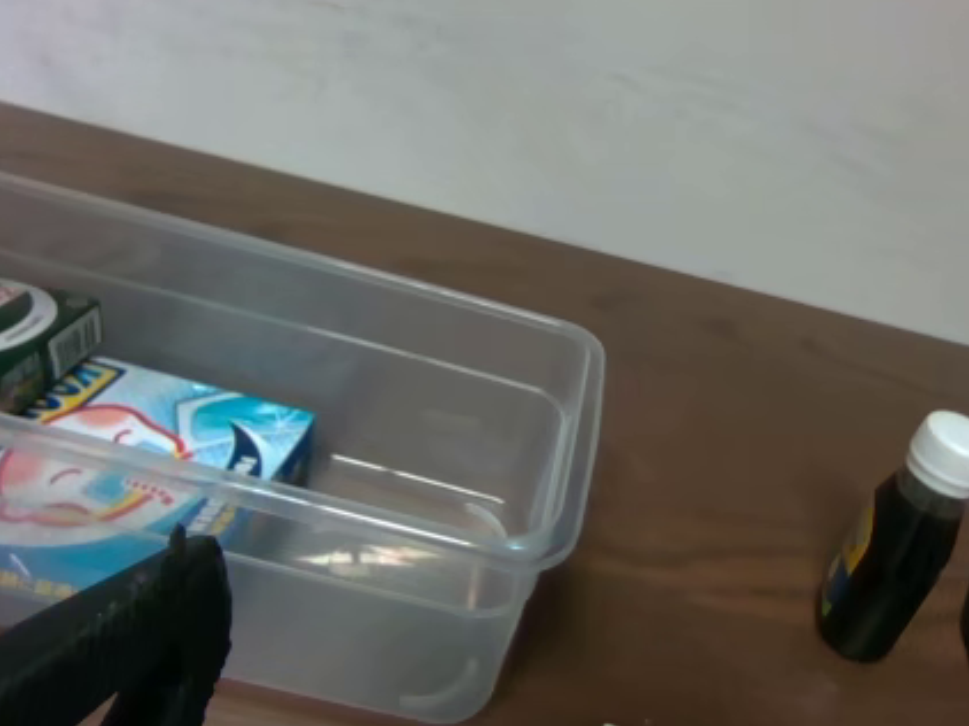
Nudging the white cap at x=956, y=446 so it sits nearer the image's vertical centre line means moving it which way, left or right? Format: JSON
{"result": "left"}
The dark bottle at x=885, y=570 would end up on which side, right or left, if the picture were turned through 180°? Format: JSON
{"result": "left"}
